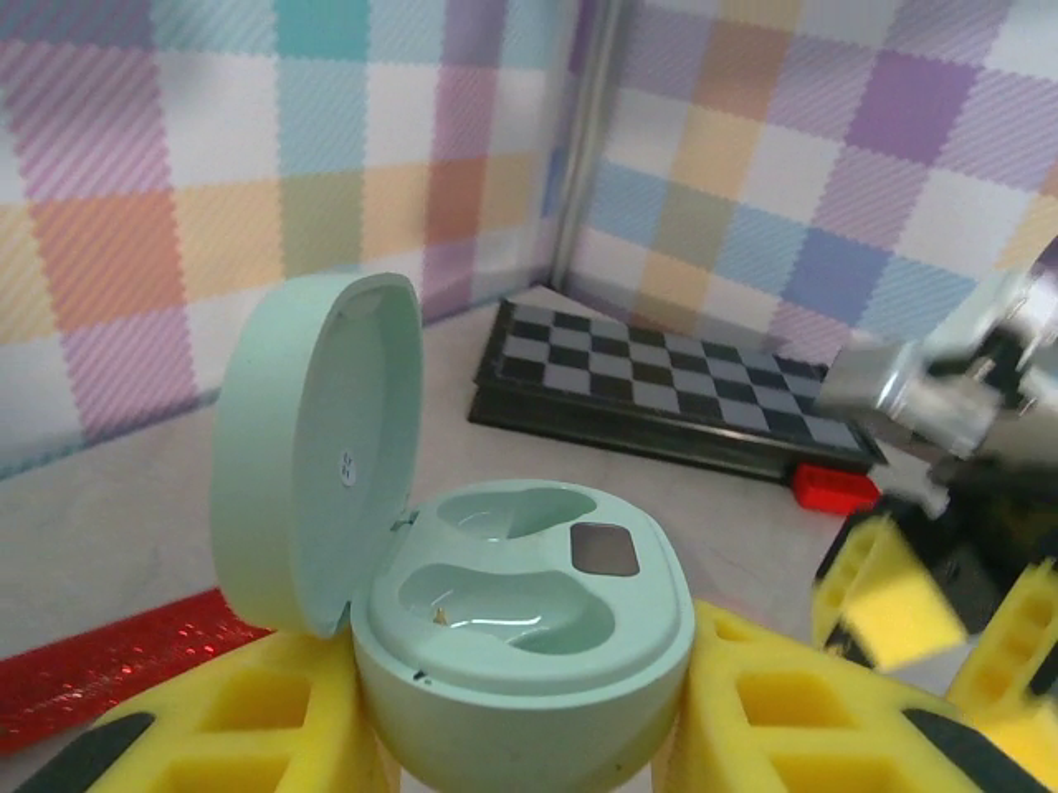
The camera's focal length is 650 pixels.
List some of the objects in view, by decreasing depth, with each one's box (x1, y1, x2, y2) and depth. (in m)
1. black checkered chessboard: [478, 302, 883, 469], 0.609 m
2. red glittery strip: [0, 590, 269, 753], 0.278 m

